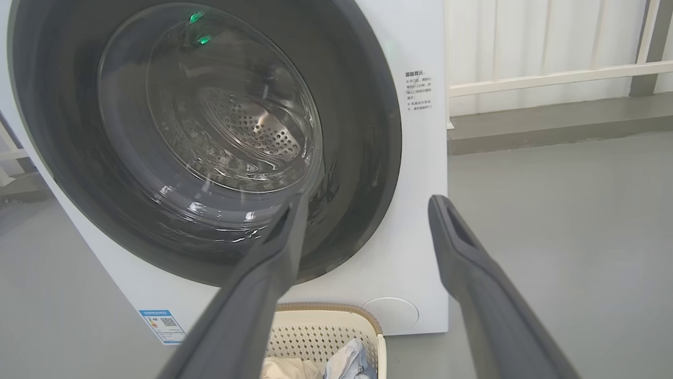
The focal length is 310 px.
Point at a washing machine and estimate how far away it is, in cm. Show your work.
Location: (207, 62)
Opposite edges: (18, 136), (445, 133)
Span in pixels = sqrt((445 - 18)^2 + (136 - 133)^2) = 427 px
True span: about 57.5 cm
Depth = focal length * true span / span in pixels = 310 * 57.5 / 427 = 41.7 cm
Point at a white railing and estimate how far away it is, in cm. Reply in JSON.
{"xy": [498, 85], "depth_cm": 122.5}
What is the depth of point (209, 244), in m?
0.45
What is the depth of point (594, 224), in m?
0.77
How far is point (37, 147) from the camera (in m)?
0.39
